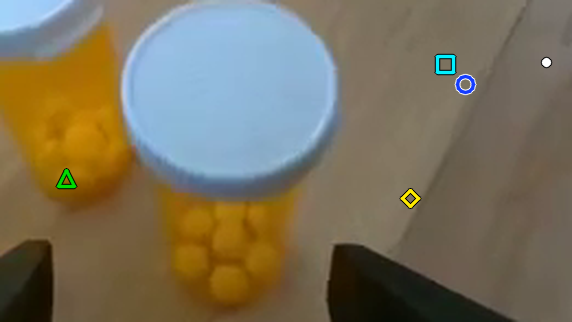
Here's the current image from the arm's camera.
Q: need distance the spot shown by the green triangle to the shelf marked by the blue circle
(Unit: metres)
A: Around 0.085 metres.
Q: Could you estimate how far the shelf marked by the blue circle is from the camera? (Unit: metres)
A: Maybe 0.159 metres.
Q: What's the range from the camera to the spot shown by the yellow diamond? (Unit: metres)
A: Roughly 0.145 metres from the viewpoint.
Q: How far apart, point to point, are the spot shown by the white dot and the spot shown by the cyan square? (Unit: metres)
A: Looks like 0.200 metres.
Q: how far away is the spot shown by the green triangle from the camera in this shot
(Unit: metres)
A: The spot shown by the green triangle sits about 0.134 metres away.
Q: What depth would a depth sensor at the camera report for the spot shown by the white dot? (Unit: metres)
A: 0.344 metres from the camera.
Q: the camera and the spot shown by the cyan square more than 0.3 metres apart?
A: No.
